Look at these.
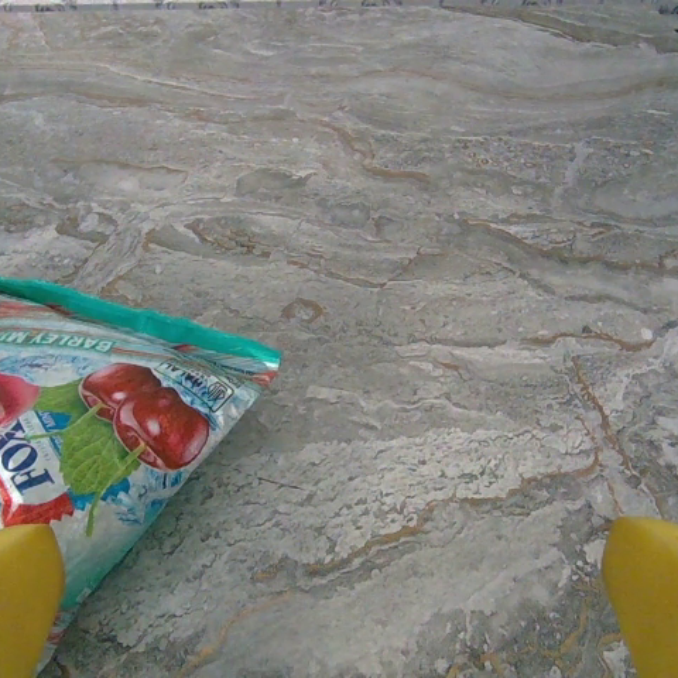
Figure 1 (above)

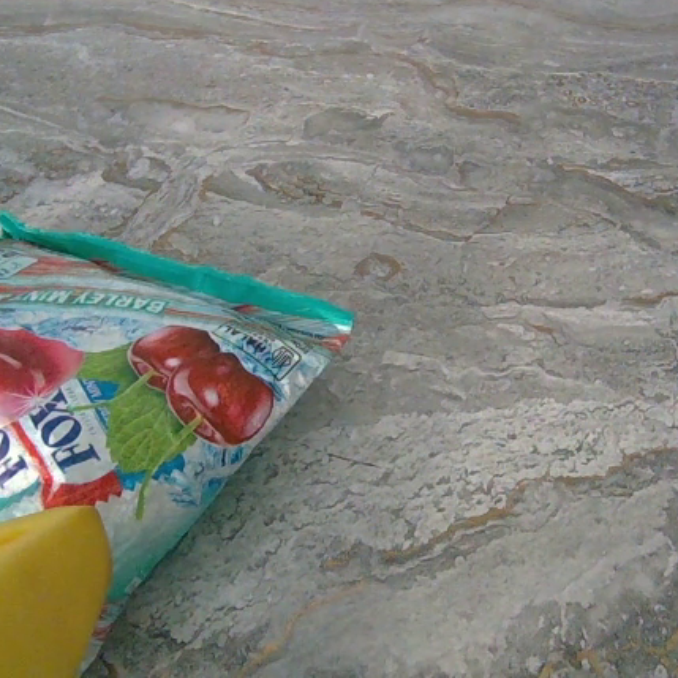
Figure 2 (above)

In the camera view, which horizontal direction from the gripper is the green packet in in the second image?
left
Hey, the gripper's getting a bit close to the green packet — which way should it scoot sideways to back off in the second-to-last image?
right
